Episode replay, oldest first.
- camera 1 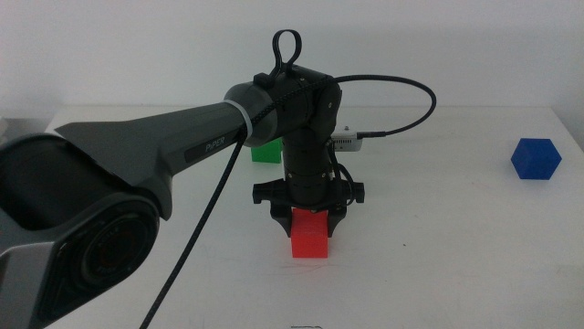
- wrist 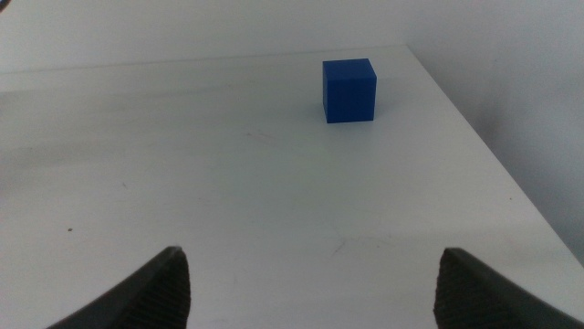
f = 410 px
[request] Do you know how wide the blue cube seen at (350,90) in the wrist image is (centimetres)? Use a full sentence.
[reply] The blue cube seen at (350,90) in the wrist image is roughly 5.5 centimetres across.
